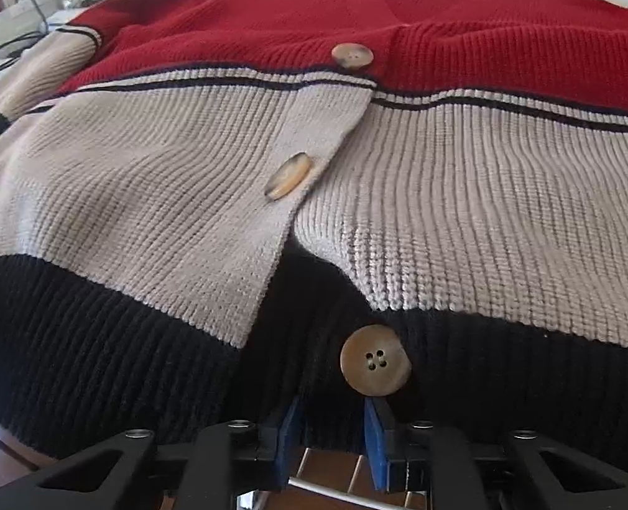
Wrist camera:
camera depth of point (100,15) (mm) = 481
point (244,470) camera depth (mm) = 82
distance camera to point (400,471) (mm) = 83
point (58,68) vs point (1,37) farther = point (1,37)
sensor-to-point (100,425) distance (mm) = 147
